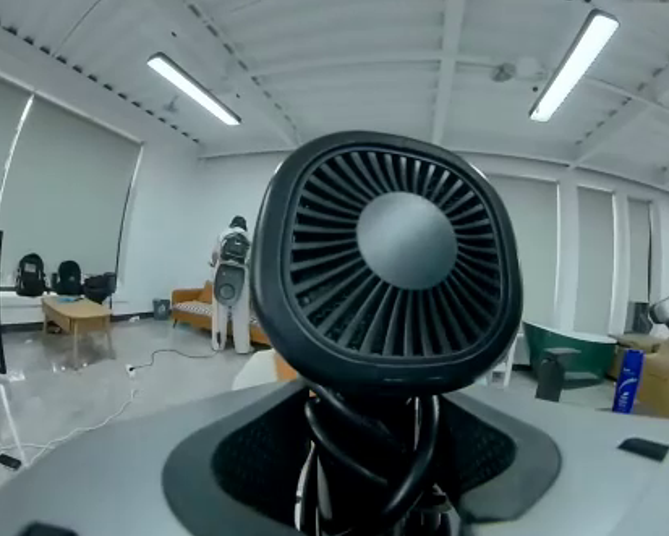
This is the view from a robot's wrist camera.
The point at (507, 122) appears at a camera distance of 2.14 m.
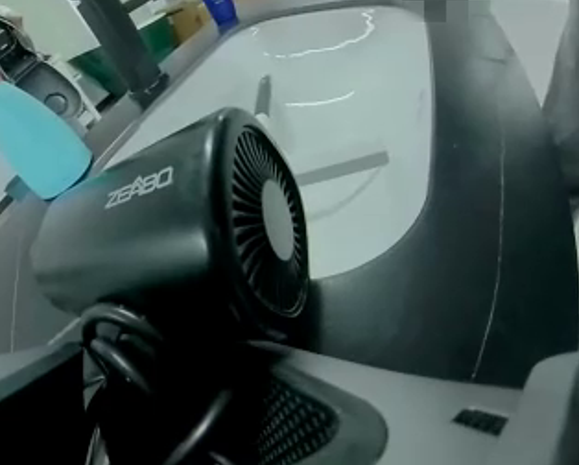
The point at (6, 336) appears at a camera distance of 0.14 m.
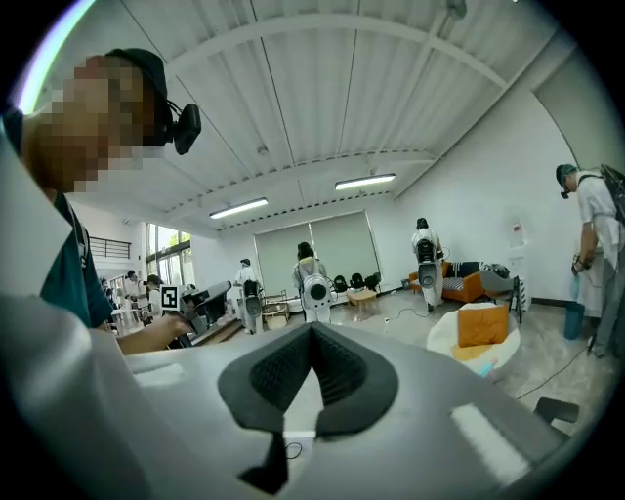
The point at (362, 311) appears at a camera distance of 3.02 m.
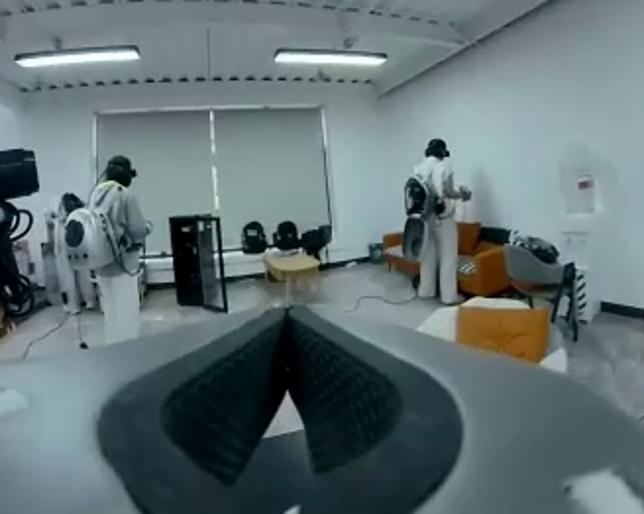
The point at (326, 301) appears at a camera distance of 3.56 m.
